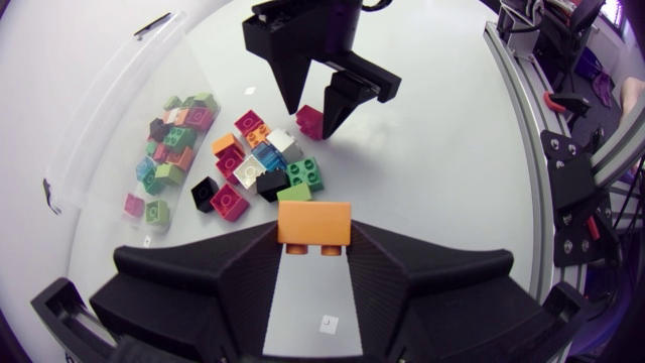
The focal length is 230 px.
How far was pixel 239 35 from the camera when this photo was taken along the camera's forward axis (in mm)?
482

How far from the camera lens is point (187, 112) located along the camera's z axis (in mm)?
281

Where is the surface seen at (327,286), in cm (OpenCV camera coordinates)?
(1.3, 11.8, 19.7)

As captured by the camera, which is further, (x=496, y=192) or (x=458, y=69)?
(x=458, y=69)

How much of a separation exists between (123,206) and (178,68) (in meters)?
0.185

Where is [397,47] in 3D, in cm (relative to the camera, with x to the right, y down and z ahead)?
(14.3, -19.8, 33.3)

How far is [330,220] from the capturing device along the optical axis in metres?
0.100

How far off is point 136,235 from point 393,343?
0.320m

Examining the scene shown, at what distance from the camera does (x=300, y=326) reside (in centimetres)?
18.3

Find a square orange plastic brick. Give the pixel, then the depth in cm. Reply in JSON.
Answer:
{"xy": [314, 222], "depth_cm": 10.0}

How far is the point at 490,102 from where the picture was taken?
24.6 cm

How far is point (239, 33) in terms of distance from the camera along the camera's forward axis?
0.488m

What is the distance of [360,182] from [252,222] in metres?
0.128

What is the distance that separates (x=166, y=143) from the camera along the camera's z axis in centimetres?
25.2

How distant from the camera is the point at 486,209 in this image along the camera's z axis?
0.190 meters

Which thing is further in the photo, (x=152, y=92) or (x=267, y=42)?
(x=152, y=92)

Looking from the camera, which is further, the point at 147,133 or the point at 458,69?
the point at 458,69

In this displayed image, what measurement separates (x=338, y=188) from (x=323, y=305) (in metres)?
0.123
